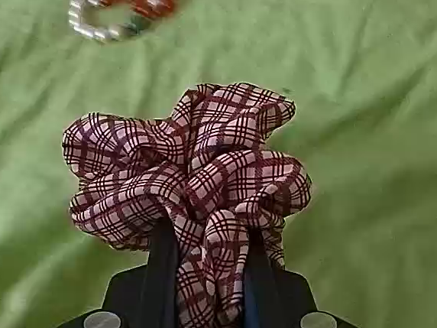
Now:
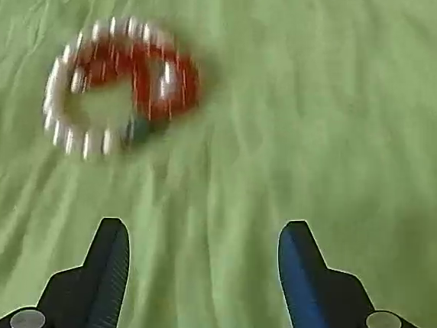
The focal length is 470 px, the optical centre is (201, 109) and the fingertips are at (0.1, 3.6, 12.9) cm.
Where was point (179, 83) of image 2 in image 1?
out of view
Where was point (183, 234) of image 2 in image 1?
[161, 73]
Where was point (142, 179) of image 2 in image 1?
[137, 49]
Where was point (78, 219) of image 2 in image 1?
[92, 74]
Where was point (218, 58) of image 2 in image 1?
out of view
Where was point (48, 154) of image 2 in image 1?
[74, 41]
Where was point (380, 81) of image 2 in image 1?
out of view
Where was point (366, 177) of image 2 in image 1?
[278, 38]
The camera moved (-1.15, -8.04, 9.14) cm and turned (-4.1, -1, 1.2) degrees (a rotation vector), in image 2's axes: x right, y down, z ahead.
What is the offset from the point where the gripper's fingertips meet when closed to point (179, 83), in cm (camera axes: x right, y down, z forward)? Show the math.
Same point in image 1: out of view, so can't triangulate
Depth by eye ~ 19.7 cm
Right of the camera = (x - centre x) * depth / focal length = (179 - 201) * 19.7 / 470 = -0.9 cm
Down from the camera = (y - centre y) * depth / focal length = (83 - 109) * 19.7 / 470 = -1.1 cm
Offset = (right, down, depth) - fingertips = (-0.9, -1.1, 19.7) - (0.1, 3.6, 12.9) = (-1.0, -4.7, 6.8) cm
Would the fingertips close on that exact spot? no
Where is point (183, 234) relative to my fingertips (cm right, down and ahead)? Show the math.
Same point in image 1: (161, 73)
Lens distortion: small
Without the rotation = (161, 73) rotated by (4.1, 1, -1.2) degrees = (168, 40)
Parallax in y = 40 - 234 = -194 px
Pixels from centre = 40 - 109 = -69 px
Depth = (focal length * move down - pixels from centre * move ahead) / parallax = (470 * (-8.04) - (-69) * 9.14) / (-194) = (-3778.8 - (-630.66)) / (-194) = -3148.14 / (-194) = 16.2 cm
Right of the camera = (x - centre x) * depth / focal length = (183 - 201) * 16.2 / 470 = -0.6 cm
Down from the camera = (y - centre y) * depth / focal length = (234 - 109) * 16.2 / 470 = 4.3 cm
Offset = (right, down, depth) - fingertips = (-0.6, 4.3, 16.2) - (0.1, 3.6, 12.9) = (-0.7, 0.7, 3.3) cm
Would the fingertips close on that exact spot? no
